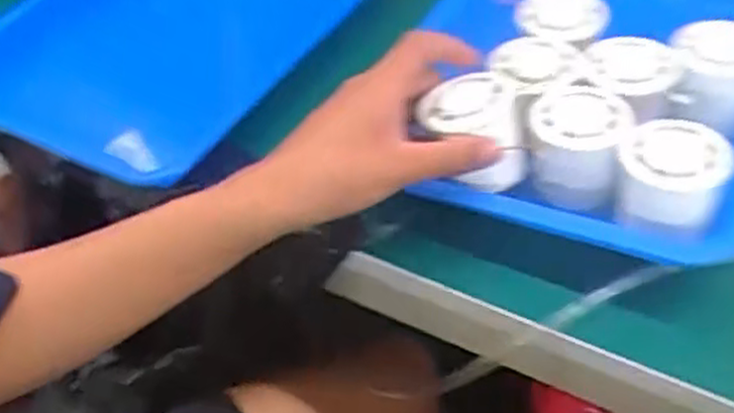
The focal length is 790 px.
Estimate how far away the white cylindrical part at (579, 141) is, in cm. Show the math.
Edges: (579, 85), (579, 212)
Physical span: about 7.9 cm
Apparent span = 212 - 85 = 127 px
Distance from the camera = focal length * physical span / apparent span = 790 * 7.9 / 127 = 49.1 cm
